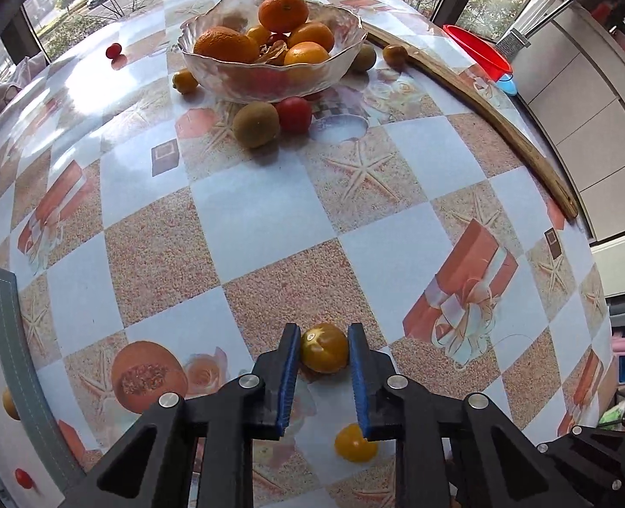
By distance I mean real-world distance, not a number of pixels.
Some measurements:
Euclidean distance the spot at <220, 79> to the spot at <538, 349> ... 28.4 centimeters
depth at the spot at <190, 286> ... 12.9 centimeters
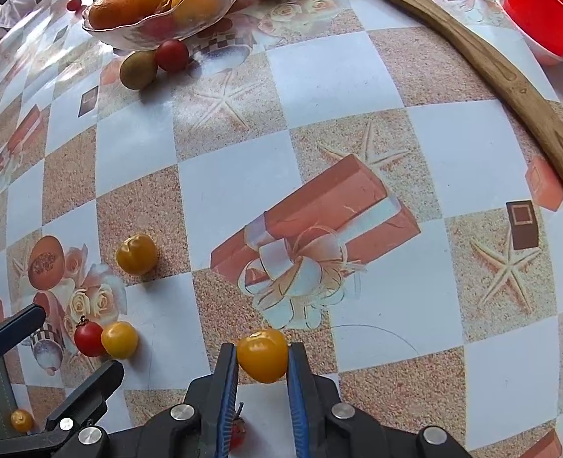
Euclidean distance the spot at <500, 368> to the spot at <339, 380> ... 9.0 centimeters
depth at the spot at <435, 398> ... 12.3 centimeters
